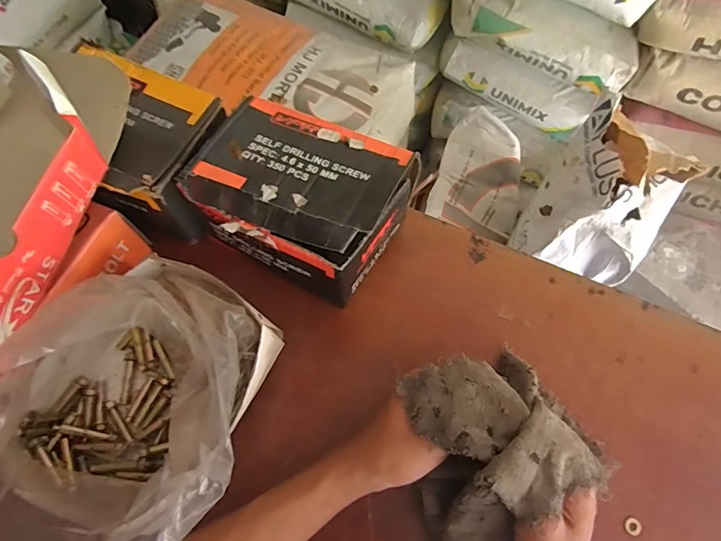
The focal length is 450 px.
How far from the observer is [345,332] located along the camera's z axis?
433 millimetres

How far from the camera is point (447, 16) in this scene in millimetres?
951

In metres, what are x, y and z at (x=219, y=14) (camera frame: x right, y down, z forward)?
(-0.265, -0.483, 0.916)

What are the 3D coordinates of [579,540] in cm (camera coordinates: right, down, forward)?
(15.2, 18.8, 29.0)

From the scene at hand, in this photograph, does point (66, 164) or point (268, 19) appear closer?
point (66, 164)

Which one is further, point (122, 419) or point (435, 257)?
point (435, 257)

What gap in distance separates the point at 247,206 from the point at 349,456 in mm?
213

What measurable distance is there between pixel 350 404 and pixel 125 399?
7.90 inches

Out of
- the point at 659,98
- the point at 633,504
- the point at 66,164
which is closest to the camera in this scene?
the point at 66,164

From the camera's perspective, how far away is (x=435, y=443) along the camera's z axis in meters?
0.318

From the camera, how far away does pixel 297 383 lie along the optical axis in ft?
1.357

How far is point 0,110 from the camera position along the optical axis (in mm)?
410

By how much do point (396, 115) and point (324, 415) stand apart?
0.627 metres

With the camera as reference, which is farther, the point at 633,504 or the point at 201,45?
the point at 201,45

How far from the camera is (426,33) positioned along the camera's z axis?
3.093ft

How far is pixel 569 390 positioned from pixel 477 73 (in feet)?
2.439

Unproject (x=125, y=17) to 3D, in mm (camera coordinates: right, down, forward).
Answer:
(-698, -748, 1451)

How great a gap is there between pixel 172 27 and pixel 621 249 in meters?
0.873

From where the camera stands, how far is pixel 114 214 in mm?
413

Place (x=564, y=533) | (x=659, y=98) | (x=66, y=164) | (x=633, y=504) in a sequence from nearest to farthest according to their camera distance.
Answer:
(x=564, y=533) → (x=66, y=164) → (x=633, y=504) → (x=659, y=98)

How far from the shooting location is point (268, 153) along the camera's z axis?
0.405m

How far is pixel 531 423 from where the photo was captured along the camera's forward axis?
0.998 ft

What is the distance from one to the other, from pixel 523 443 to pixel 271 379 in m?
0.231
